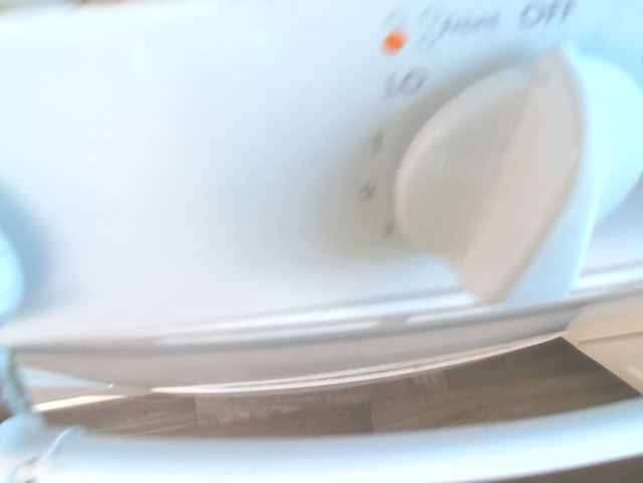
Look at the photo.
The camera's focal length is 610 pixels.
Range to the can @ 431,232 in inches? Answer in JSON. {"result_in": null}
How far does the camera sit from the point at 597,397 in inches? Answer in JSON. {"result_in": 40.5}
